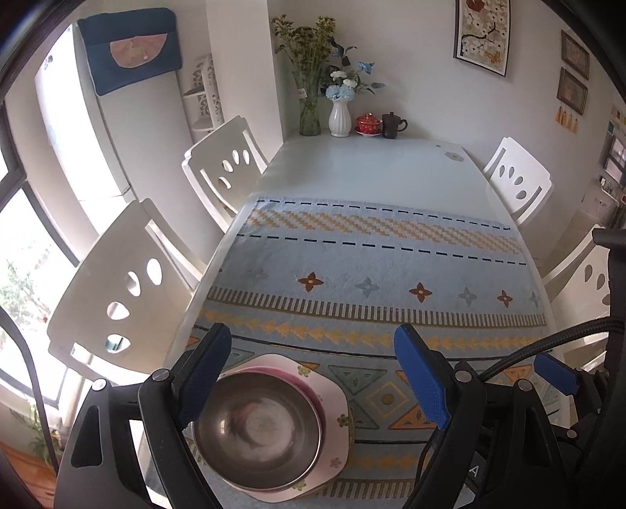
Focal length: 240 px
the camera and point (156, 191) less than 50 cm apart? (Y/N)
N

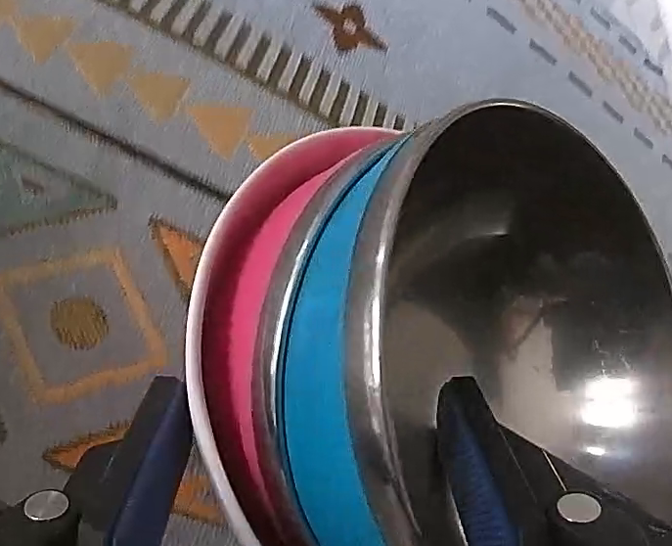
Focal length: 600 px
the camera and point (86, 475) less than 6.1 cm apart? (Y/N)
N

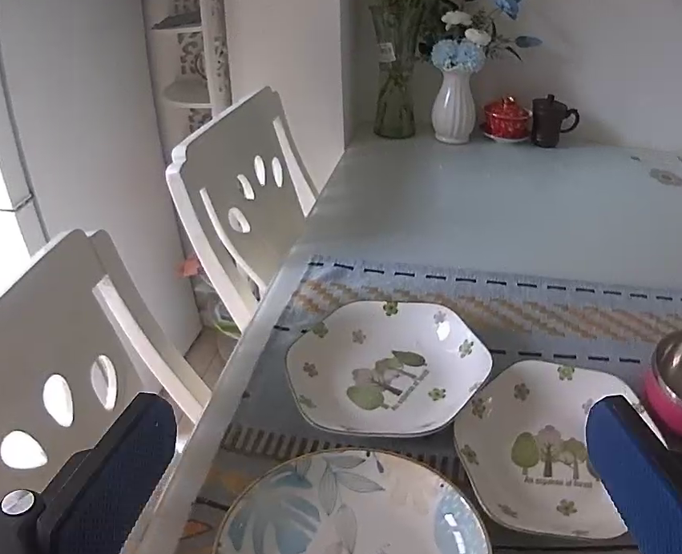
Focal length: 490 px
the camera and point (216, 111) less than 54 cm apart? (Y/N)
N

